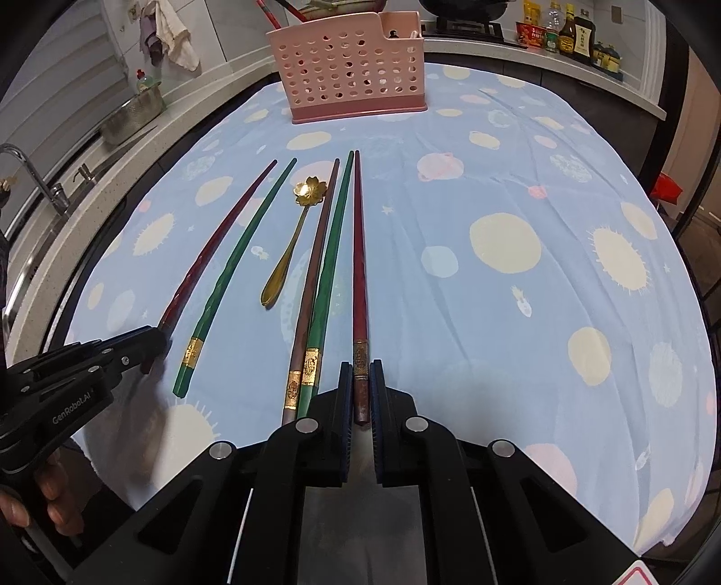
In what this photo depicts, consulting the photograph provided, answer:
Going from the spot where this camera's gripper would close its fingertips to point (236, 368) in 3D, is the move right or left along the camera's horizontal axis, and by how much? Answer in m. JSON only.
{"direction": "left", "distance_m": 0.073}

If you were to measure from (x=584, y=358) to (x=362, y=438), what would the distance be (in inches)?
5.04

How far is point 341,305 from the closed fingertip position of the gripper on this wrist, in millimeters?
47

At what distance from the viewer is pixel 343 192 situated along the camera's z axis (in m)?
0.212

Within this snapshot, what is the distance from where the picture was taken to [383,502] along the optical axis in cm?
10.0

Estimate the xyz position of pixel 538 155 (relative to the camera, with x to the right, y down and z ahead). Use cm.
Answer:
(18.2, -15.2, 21.7)

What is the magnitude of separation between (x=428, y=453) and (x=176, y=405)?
15.3 centimetres

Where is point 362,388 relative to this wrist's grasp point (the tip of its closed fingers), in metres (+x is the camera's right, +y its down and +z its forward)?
(-0.001, 0.004, -0.003)

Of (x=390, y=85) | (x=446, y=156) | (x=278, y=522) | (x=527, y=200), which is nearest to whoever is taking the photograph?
(x=278, y=522)

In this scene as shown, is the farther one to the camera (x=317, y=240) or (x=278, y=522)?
(x=317, y=240)

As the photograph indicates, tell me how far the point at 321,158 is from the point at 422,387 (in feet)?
0.761

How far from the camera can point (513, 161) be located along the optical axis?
21.2 cm

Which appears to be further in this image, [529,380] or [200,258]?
[200,258]

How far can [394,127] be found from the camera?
0.269 metres

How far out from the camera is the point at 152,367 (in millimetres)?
154

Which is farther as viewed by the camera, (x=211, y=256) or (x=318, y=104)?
(x=318, y=104)

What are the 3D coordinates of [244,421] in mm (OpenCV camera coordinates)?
(-63, 63, 129)

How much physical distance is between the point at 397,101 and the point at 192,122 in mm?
418

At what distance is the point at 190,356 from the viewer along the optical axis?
0.500 ft

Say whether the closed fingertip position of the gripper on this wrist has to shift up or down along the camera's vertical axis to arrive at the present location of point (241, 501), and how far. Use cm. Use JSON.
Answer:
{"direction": "down", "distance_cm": 2.0}

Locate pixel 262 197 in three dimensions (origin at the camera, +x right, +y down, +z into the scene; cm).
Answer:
(-9.0, -9.5, 22.9)

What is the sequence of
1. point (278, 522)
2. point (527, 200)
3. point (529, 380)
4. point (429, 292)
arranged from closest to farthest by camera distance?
point (278, 522) → point (529, 380) → point (429, 292) → point (527, 200)

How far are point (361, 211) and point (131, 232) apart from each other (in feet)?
0.991

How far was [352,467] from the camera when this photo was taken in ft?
0.365

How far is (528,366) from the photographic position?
0.123m

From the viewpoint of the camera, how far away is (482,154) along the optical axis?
0.729ft

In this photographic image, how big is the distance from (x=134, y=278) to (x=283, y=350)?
0.657 feet
